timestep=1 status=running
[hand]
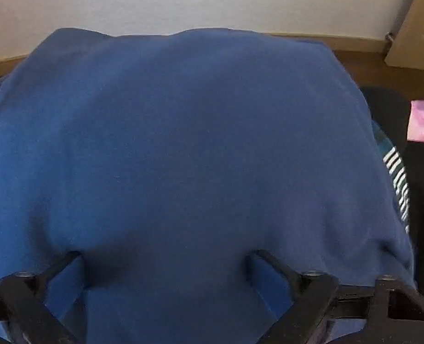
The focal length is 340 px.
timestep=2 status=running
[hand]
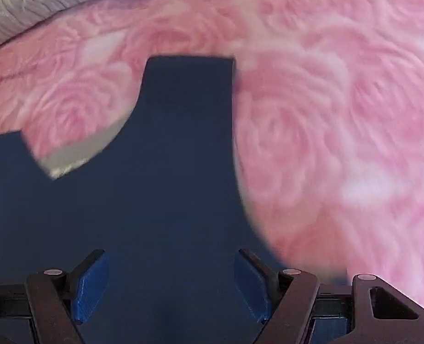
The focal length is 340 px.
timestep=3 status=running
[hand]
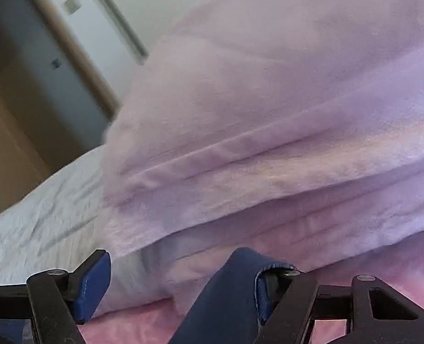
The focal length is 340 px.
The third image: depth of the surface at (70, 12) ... 65.3 in
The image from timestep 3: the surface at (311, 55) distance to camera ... 9.2 in
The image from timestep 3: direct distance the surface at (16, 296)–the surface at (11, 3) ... 97.1 in
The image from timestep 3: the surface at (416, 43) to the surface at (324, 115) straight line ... 3.5 in
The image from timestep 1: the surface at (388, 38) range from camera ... 52.0 in
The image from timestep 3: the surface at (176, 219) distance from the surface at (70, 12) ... 70.7 in
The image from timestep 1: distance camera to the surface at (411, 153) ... 13.9 in
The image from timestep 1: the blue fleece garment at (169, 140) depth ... 6.1 in
